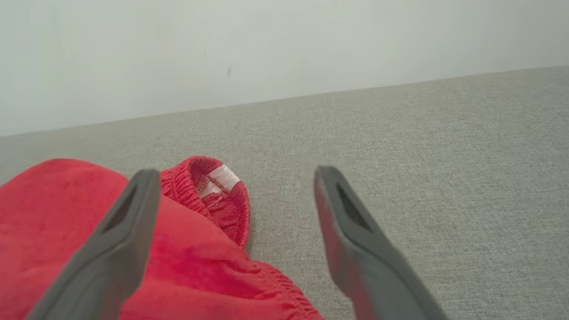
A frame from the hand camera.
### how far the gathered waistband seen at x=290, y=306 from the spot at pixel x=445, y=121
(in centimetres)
Approx. 25.9 cm.

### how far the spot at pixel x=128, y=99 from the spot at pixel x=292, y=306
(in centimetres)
Approx. 59.4 cm.

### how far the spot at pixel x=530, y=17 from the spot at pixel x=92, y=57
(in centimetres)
Approx. 67.8 cm.

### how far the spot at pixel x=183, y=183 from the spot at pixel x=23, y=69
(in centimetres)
Approx. 59.5 cm.

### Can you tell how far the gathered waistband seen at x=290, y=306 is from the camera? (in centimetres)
Approx. 16.8 cm.

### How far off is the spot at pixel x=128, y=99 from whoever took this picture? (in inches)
Approx. 26.1 in.

